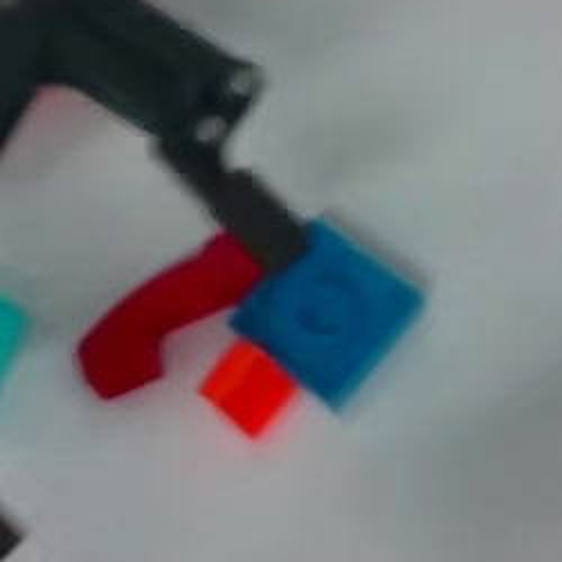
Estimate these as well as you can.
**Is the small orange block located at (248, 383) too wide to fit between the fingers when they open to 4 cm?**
no

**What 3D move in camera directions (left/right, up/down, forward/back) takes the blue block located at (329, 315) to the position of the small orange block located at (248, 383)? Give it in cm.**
left 1.8 cm, down 1.5 cm, back 0.4 cm

